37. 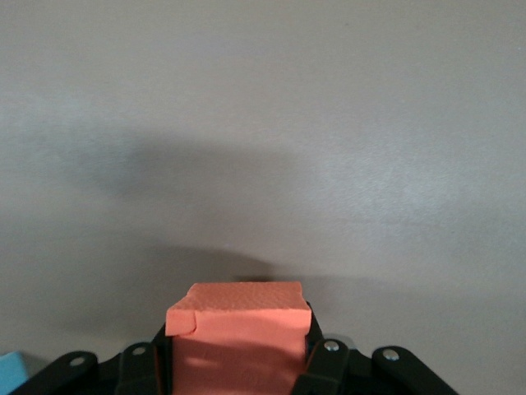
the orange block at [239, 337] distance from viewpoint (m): 0.121
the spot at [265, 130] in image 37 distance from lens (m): 0.201
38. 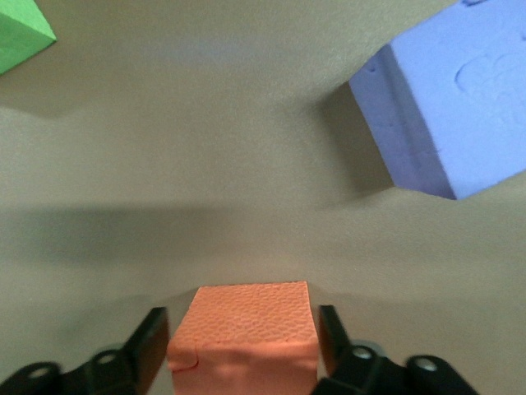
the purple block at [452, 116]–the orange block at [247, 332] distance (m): 0.107
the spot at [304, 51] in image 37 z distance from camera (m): 0.197
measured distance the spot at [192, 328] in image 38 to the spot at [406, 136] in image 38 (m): 0.114
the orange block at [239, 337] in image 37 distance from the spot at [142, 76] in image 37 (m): 0.166
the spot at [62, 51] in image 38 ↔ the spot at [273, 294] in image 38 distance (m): 0.165
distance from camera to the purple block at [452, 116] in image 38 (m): 0.103
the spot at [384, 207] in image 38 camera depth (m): 0.166
